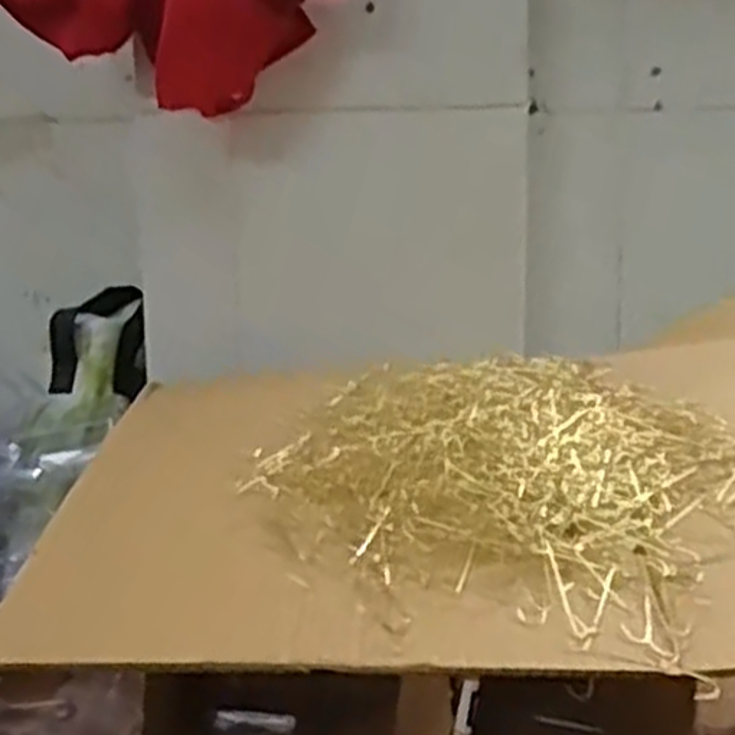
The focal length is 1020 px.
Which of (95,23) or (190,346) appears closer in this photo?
(95,23)

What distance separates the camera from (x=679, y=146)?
1045 mm

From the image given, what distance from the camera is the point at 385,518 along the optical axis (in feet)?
1.935

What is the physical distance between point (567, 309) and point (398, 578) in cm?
56.7

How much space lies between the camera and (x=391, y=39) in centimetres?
87.8

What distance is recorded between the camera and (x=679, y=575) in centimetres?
53.2

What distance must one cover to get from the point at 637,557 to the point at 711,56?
653 mm

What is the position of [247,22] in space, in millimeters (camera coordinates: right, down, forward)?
(-92, -264, 766)

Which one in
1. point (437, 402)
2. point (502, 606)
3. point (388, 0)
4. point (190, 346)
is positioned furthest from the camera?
point (190, 346)

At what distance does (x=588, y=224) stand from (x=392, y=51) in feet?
0.953

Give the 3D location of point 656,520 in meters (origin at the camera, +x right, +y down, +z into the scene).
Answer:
(0.159, 0.084, 0.574)

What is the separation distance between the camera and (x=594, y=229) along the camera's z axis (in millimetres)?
1048

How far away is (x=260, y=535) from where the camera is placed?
594mm

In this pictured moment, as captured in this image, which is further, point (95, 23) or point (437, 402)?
point (95, 23)

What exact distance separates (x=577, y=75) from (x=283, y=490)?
1.895 feet

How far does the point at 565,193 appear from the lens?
3.376ft

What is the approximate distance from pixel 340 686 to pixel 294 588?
196mm

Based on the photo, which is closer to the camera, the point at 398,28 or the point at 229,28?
the point at 229,28

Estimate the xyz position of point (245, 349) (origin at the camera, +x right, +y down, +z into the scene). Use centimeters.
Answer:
(-11.6, -1.7, 96.5)

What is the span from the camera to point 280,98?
88.8 cm

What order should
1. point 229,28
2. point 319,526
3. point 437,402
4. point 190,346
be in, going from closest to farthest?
1. point 319,526
2. point 437,402
3. point 229,28
4. point 190,346

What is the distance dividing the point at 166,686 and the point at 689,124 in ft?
2.443

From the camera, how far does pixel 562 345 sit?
1.057 meters
